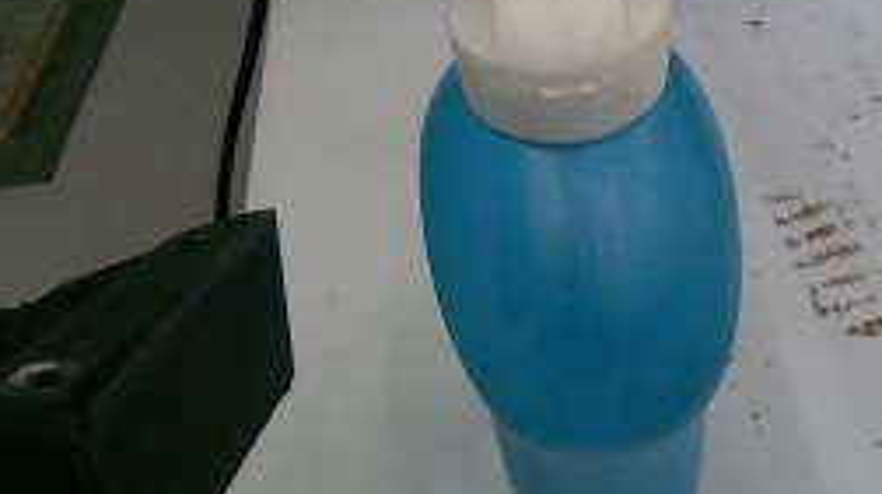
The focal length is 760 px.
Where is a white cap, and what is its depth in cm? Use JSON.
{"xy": [558, 8], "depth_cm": 10.2}
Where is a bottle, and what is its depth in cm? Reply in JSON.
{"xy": [579, 190], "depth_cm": 10.9}
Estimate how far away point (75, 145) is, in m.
1.360
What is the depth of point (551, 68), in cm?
10.1
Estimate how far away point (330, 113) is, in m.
0.374
